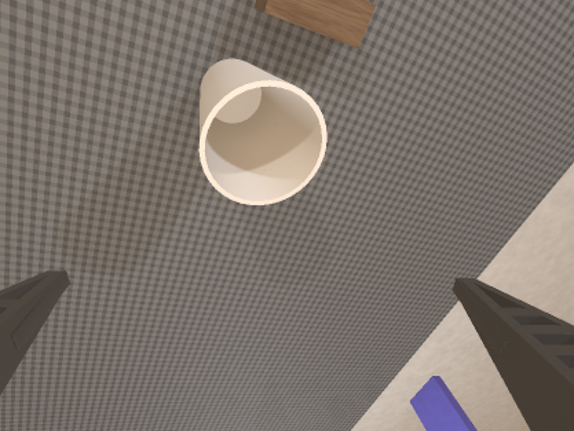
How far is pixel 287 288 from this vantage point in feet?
1.447

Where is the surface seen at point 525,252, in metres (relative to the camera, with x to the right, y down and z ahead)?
(1.193, 0.191, 1.923)

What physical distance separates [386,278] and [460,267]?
0.112 meters

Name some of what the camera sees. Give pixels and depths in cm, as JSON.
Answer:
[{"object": "block", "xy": [314, 6], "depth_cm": 25.7}, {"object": "cup", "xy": [258, 134], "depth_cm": 29.1}]

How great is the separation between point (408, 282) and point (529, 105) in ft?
0.792

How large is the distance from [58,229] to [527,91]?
46.3cm

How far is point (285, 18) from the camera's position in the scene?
0.256 m

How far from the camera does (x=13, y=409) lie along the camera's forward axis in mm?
423

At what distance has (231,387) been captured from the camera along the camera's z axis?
520mm

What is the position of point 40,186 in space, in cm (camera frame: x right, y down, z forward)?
(-20.2, -2.3, 29.7)

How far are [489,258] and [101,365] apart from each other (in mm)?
519

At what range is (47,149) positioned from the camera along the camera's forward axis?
0.931 feet

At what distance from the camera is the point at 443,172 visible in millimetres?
412

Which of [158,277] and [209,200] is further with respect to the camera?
[158,277]

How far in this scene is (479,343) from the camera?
232.3 centimetres

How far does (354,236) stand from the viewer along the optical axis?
0.425 metres

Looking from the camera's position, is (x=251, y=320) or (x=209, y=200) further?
(x=251, y=320)
